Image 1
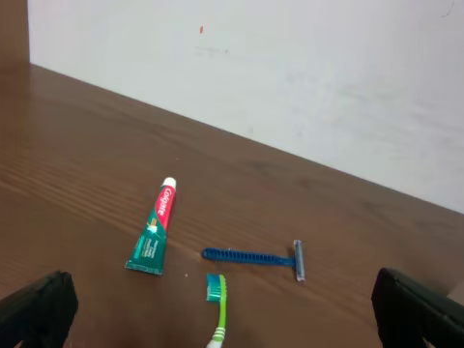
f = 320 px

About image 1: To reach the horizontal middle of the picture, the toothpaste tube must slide right.
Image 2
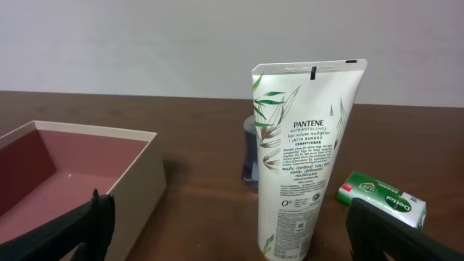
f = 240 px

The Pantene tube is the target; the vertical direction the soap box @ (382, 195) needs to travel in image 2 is up.
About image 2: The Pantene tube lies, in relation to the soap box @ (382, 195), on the left side of it in the image.
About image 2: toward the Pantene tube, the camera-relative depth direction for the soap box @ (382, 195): closer
